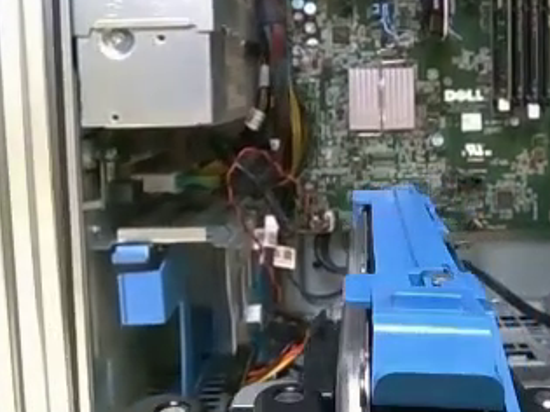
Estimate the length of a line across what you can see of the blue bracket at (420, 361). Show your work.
Actual size ≈ 2.0 cm
Opposite edges: (371, 367), (503, 353)
Apparent size = sqrt((503 - 371)^2 + (367 - 353)^2) = 133 px
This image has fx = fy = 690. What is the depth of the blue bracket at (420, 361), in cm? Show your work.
Depth = focal length * actual size / apparent size = 690 * 2.0 / 133 = 10.4 cm
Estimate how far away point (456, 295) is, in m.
0.116
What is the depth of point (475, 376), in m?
0.097
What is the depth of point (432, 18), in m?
0.403
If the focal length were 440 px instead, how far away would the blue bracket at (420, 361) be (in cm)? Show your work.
Depth = focal length * actual size / apparent size = 440 * 2.0 / 133 = 6.6 cm
